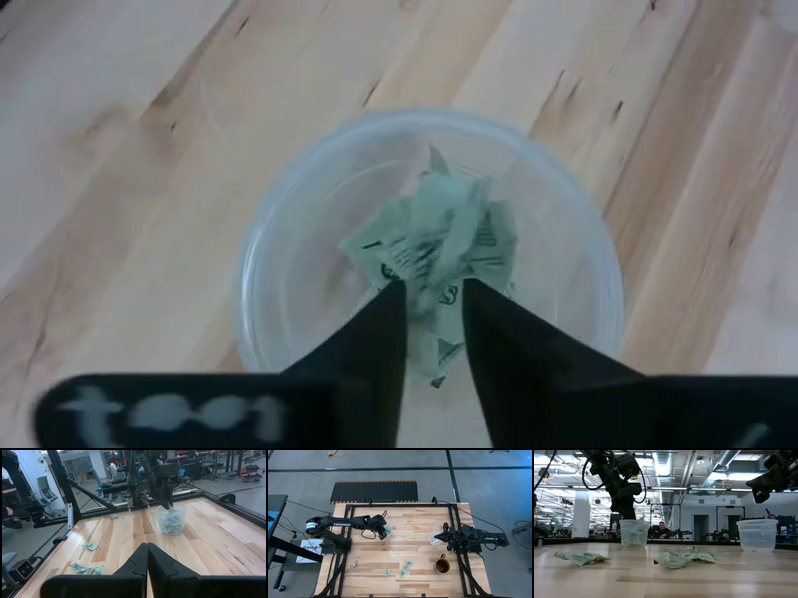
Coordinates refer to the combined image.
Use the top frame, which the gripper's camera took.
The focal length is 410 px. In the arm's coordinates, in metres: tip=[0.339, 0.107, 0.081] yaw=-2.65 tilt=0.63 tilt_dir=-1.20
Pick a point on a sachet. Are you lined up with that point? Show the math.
Sachet: at (435, 243)
Going straight down, the gripper lands at: (432, 302)
Gap right in the image ~ 0.000 m
Gap up in the image ~ 0.017 m
Image right, in the arm's axes = (cos(yaw), sin(yaw)) = (cos(-2.65), sin(-2.65)) = (-0.882, -0.472)
Image up, in the arm's axes = (-sin(yaw), cos(yaw)) = (0.472, -0.882)
Move = gap right * image right + gap up * image up = 0.000 * (-0.882, -0.472) + 0.017 * (0.472, -0.882) = (0.008, -0.015) m
Target = tip + move = (0.339, 0.107) + (0.008, -0.015) = (0.347, 0.092) m
Length of the move = sqrt(0.008**2 + (-0.015)**2) = 0.017 m
Lined up (within 0.02 m)? 0.017 < 0.02, so yes
